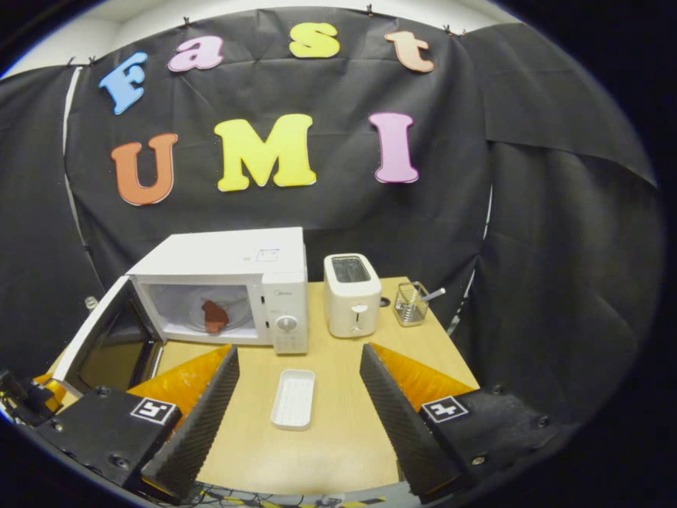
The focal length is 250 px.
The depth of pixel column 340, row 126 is 80 cm.
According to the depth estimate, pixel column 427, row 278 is 110 cm from the camera.
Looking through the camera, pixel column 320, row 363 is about 53 cm away.
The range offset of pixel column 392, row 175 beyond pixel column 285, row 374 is 41 cm.
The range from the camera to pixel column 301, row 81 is 70 cm.
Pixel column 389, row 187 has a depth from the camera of 90 cm.
